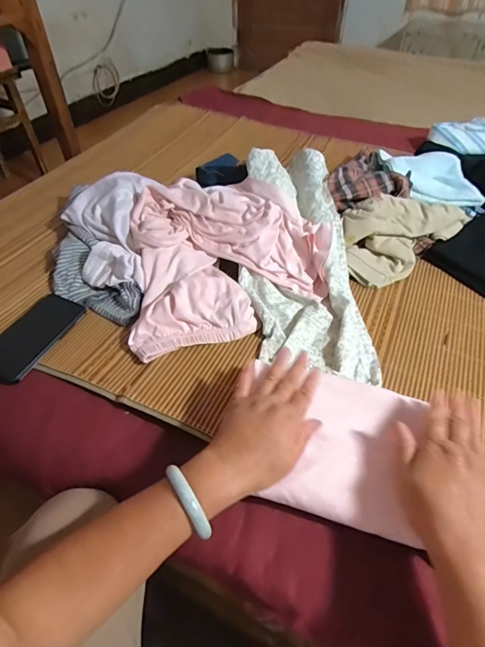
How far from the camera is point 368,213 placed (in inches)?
28.35

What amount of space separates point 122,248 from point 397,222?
0.508m

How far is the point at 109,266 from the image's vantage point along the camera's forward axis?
25.58 inches

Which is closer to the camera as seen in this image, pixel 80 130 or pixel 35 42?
pixel 35 42

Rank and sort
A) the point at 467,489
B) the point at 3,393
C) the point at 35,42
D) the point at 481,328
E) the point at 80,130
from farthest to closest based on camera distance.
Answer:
the point at 80,130
the point at 35,42
the point at 481,328
the point at 3,393
the point at 467,489

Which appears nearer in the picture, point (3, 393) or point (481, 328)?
point (3, 393)

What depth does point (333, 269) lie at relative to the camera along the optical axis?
66.5 centimetres

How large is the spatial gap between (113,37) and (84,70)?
27.3 cm

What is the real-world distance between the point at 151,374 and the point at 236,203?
1.196ft

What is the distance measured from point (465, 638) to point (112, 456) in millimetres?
388

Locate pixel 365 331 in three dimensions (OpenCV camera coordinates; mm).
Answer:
(198, 13, 614)

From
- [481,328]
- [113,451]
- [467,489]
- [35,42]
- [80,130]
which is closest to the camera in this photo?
[467,489]

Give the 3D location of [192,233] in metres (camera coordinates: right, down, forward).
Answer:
(-0.093, -0.167, 0.707)

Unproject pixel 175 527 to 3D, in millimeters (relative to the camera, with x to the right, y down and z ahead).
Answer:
(-61, 188, 351)

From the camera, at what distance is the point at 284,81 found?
1.409 m

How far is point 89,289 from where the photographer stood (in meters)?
0.652

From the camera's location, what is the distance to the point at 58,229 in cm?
76.6

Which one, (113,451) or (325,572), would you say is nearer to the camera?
(325,572)

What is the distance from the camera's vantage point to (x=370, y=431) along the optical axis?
450mm

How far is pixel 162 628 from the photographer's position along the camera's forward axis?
67.2cm

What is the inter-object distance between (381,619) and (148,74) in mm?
2710

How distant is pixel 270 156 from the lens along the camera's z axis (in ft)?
2.466

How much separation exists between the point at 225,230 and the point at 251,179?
0.388 feet
